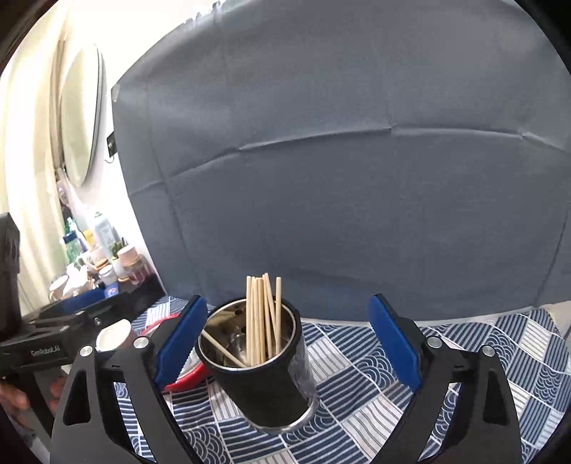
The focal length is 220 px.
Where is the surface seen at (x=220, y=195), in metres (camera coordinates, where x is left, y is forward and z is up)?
(0.105, 0.345, 0.069)

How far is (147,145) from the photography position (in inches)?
14.32

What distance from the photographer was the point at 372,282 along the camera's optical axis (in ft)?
1.040

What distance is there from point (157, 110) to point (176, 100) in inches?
2.36

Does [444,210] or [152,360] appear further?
[444,210]

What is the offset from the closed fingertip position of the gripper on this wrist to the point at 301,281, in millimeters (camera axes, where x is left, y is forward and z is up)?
(-27, 234, -37)

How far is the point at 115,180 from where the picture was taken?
0.464 metres

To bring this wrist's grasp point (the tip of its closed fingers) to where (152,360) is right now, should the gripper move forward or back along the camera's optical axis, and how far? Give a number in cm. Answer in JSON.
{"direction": "back", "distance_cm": 6.7}

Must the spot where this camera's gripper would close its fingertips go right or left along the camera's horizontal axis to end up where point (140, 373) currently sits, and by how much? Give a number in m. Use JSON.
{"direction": "left", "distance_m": 0.050}

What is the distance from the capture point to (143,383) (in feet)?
0.158

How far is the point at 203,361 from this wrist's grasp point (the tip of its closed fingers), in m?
0.114

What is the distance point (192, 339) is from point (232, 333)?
0.159m

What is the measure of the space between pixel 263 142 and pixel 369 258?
22.3cm

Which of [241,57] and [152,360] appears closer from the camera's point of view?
[152,360]

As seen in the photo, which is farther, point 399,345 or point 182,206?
point 182,206

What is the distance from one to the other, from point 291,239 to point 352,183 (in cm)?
12.6

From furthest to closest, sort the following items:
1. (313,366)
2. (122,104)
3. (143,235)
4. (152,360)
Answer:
(143,235) > (122,104) > (313,366) > (152,360)

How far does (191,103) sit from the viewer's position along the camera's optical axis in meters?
0.293

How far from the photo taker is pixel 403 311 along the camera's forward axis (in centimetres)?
31.9

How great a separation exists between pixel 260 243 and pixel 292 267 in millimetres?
65

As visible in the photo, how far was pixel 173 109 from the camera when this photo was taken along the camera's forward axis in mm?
309

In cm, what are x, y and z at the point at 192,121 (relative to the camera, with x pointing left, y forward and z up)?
(15.3, 30.6, 19.3)

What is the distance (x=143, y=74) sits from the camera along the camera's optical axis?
0.977 feet

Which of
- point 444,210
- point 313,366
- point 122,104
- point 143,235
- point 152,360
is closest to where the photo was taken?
point 152,360

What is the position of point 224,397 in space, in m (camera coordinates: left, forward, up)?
(0.094, 0.265, -0.246)

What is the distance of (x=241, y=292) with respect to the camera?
43.3cm

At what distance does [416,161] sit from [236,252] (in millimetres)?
321
